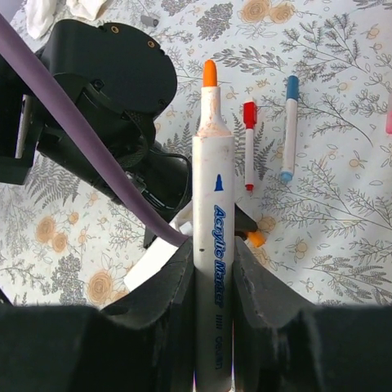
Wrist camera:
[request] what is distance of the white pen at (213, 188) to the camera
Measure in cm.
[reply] 10.1
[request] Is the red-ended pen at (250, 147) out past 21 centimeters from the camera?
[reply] yes
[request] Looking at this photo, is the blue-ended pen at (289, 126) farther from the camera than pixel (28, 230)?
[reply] no
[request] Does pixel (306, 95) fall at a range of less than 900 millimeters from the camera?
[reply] yes
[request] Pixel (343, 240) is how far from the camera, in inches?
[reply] 12.7
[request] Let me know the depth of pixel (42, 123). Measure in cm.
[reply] 22.6
